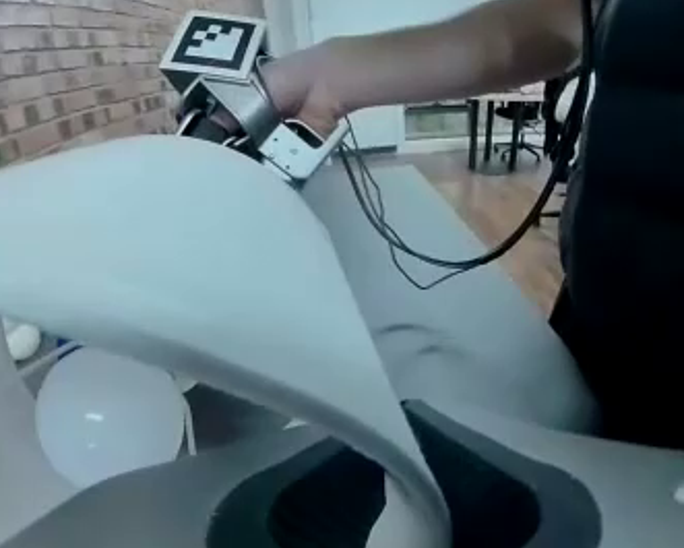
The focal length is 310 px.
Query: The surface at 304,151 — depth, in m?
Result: around 0.225 m
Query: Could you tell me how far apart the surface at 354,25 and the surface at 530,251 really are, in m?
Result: around 2.668 m
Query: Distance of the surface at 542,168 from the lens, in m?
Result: around 2.597 m
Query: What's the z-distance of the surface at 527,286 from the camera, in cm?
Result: around 135.3 cm
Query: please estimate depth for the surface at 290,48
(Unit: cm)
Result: around 266.9 cm
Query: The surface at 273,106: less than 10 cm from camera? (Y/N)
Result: N
